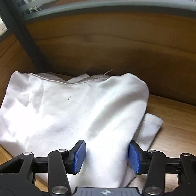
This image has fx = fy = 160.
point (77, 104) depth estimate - 7.1 inches.
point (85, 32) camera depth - 8.3 inches.
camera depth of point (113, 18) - 6.8 inches.
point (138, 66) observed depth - 8.4 inches.
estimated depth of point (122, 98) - 6.3 inches.
